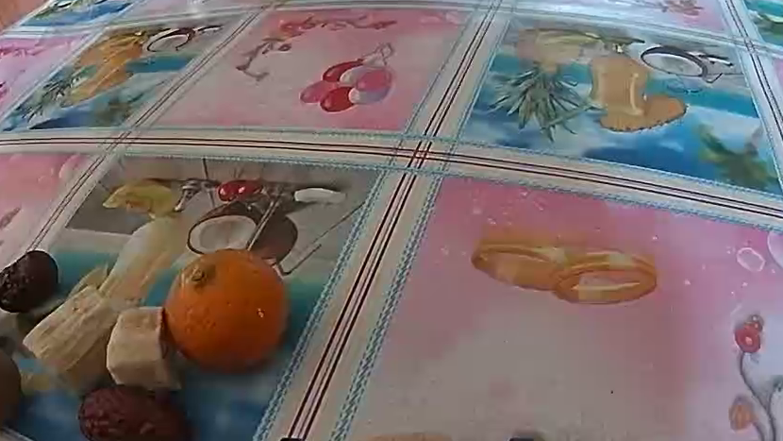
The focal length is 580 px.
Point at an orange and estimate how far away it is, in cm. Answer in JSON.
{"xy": [226, 306], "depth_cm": 13.4}
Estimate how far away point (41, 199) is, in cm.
21.8
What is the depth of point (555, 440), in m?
0.129
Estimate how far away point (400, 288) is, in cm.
16.2
